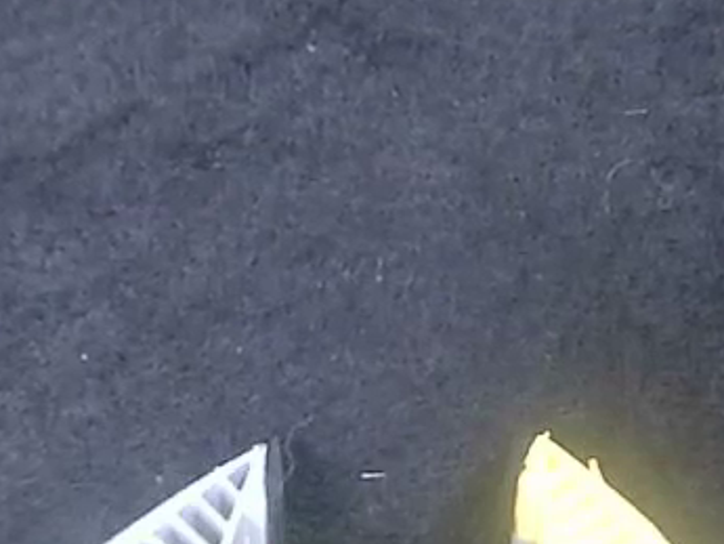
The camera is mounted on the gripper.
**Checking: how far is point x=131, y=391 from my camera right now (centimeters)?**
11.8 centimeters

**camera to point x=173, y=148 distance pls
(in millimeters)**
117 millimeters

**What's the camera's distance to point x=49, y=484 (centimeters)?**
11.8 centimeters

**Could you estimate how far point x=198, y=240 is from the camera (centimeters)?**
11.8 centimeters

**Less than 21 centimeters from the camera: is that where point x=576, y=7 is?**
Yes

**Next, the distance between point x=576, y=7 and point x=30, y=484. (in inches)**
3.6 inches

